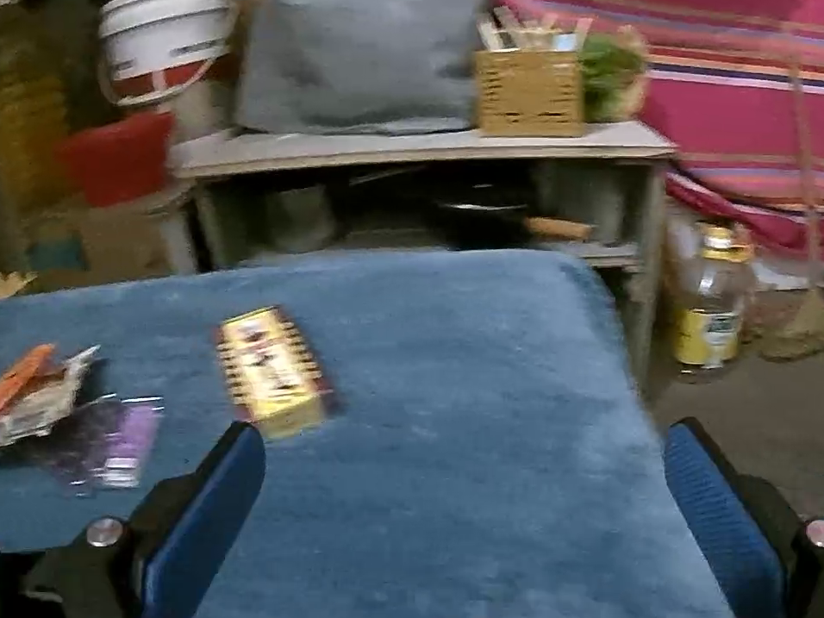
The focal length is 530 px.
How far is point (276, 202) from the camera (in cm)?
88.0
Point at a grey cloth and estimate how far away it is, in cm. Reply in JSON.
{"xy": [361, 38], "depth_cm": 75.5}
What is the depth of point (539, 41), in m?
0.745
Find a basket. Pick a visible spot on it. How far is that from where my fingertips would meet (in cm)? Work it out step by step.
Where the fingertips would meet: at (466, 419), depth ~ 12.9 cm
Basket: at (528, 89), depth ~ 73.5 cm
Forward = object depth - fingertip depth = 73.5 - 12.9 = 60.6 cm
Right of the fingertips ~ 9.5 cm
Down from the fingertips ~ -30.2 cm
Straight-line distance = sqrt(forward**2 + right**2 + down**2) = sqrt(60.6**2 + 9.5**2 + (-30.2)**2) = 68.4 cm
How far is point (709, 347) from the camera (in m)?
1.016
